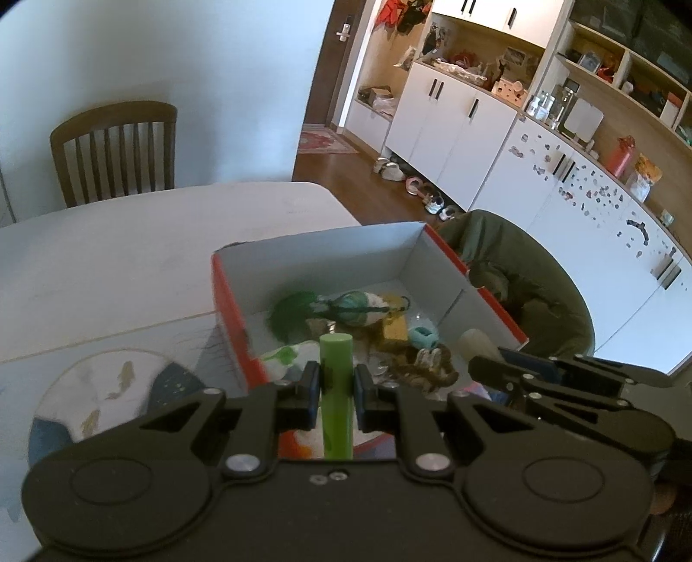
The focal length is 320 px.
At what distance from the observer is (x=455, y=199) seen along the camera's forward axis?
2078 mm

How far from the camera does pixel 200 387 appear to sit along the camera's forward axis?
1.000 feet

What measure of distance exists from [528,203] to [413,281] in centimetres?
159.0

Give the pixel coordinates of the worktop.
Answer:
(108, 255)

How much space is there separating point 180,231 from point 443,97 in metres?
2.135

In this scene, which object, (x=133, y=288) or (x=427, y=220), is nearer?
(x=133, y=288)

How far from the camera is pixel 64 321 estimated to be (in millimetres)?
295

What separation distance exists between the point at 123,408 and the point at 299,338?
8.52 inches

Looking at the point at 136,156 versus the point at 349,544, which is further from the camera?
the point at 136,156

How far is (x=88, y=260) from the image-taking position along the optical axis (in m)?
0.365

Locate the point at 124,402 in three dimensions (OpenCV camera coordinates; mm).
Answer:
(-224, 112, 267)

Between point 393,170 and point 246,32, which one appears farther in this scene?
point 393,170

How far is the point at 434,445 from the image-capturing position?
66 millimetres

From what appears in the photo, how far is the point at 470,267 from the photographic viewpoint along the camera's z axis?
29.73 inches

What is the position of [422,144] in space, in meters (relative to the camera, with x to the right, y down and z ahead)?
(0.616, -1.119, 2.171)

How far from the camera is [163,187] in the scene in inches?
39.46

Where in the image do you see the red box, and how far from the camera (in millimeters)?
(229, 303), 264 millimeters

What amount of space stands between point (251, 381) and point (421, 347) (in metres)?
0.196

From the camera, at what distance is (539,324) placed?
617 mm
